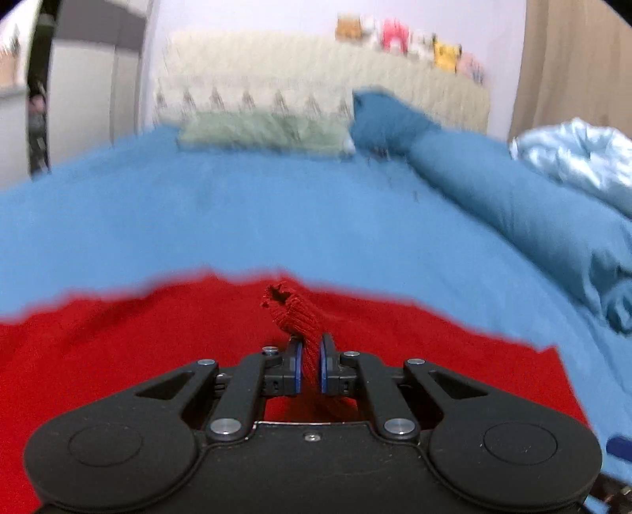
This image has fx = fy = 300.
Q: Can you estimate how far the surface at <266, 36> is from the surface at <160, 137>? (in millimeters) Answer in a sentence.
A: The surface at <160, 137> and the surface at <266, 36> sit about 813 mm from each other.
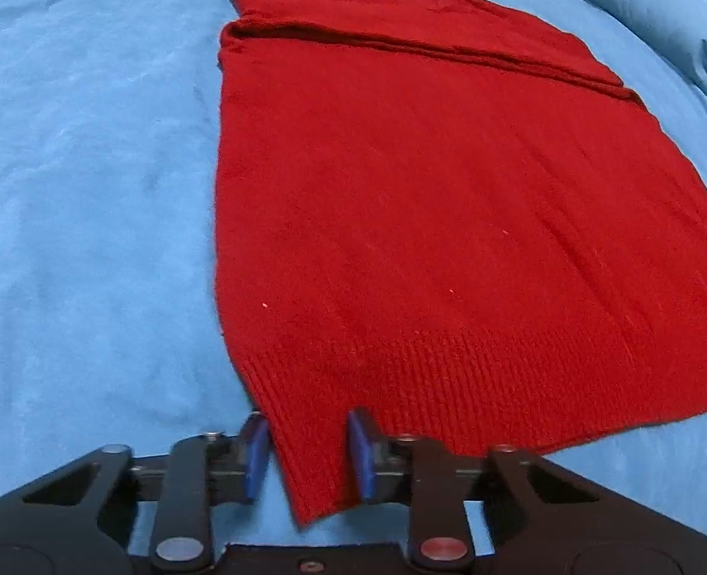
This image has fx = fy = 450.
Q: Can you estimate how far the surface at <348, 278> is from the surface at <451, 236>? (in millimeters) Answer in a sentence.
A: The surface at <451, 236> and the surface at <348, 278> sit about 66 mm from each other.
